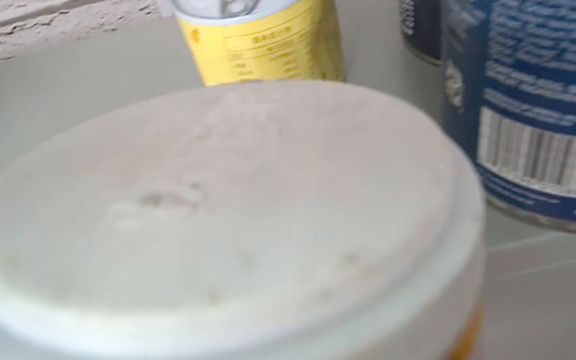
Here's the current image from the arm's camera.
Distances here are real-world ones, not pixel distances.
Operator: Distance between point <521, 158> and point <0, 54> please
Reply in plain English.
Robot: The segment joining point <521, 158> and point <0, 54> has a length of 44 cm.
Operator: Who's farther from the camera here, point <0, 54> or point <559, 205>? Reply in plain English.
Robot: Seen from the camera, of point <0, 54> and point <559, 205> the further one is point <0, 54>.
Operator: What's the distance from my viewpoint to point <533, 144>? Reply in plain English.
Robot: Along the camera's viewing axis, point <533, 144> is 14 cm out.
